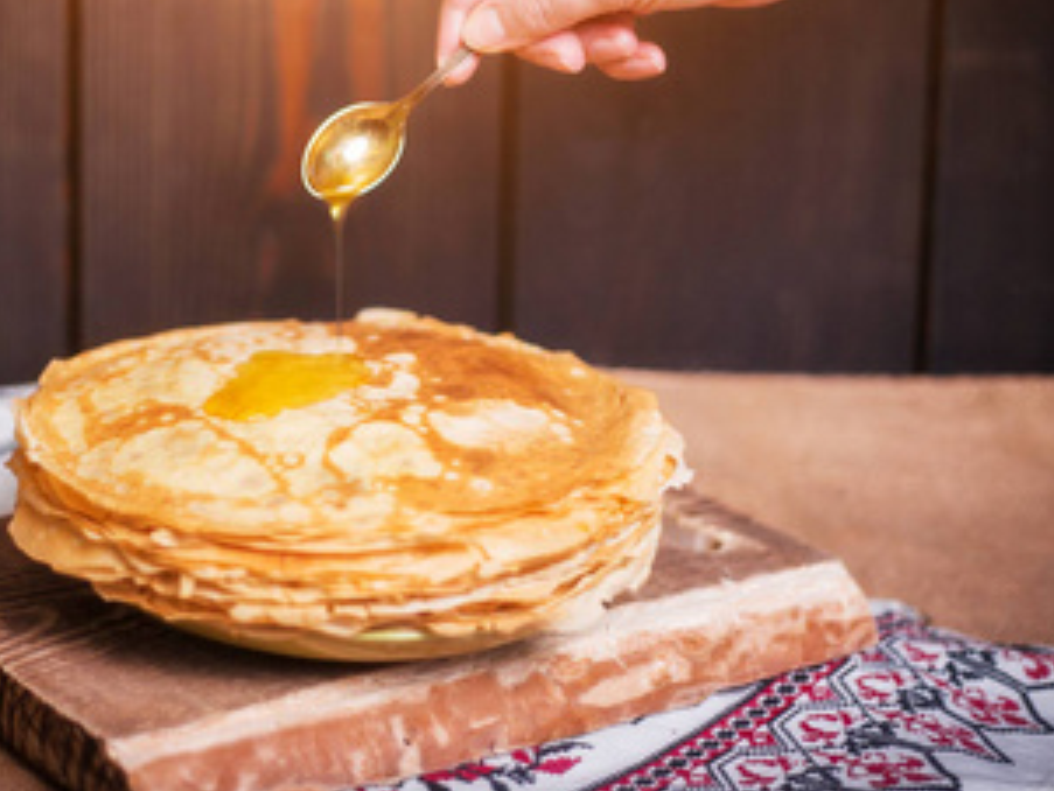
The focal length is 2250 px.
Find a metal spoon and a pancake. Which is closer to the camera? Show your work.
Metal spoon: pixel (376, 131), depth ≈ 81.8 cm
Pancake: pixel (341, 481), depth ≈ 64.4 cm
Compare the depths: 64.4 < 81.8
Closer to the camera: pancake
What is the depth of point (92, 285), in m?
0.993
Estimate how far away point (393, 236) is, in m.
1.014
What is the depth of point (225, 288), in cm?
100.4
